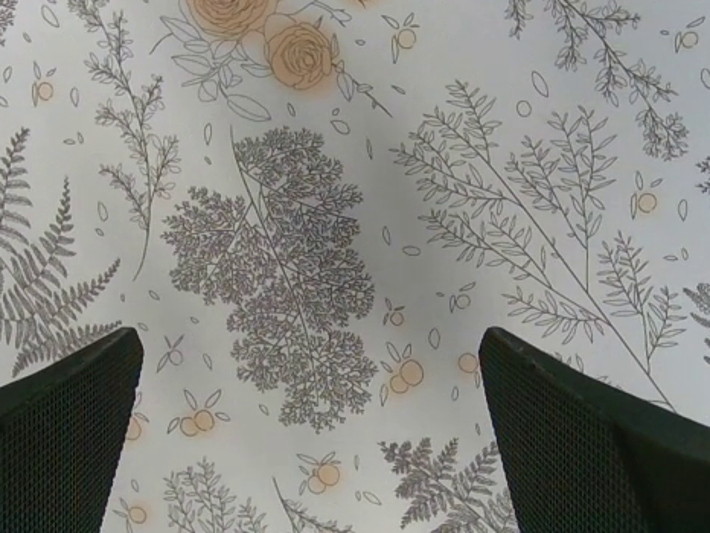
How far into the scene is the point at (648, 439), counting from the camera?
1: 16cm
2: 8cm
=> 2
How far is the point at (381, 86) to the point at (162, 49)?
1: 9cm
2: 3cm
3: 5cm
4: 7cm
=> 1
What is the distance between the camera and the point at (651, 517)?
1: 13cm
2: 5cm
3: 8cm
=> 3
